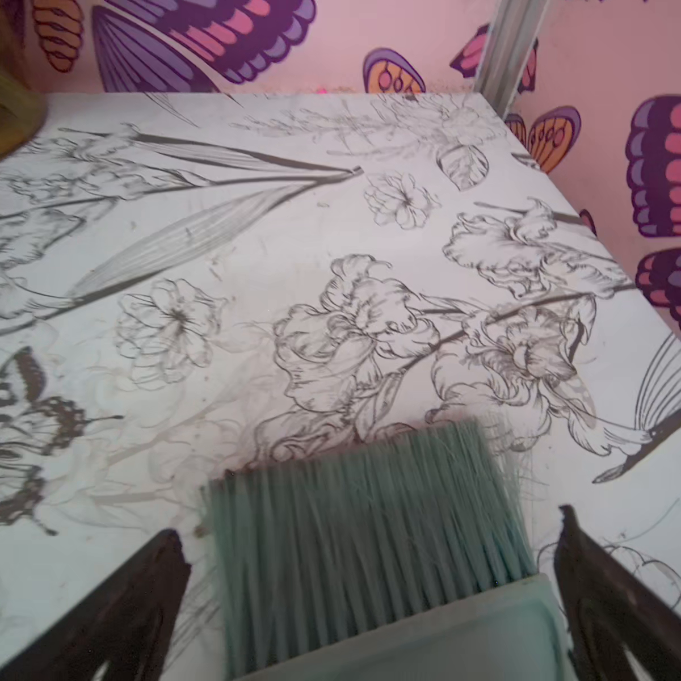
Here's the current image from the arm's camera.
From the tips of the fingers, how far is it to the brush at (362, 517)? Round it. Don't use digits.
=> Six centimetres.
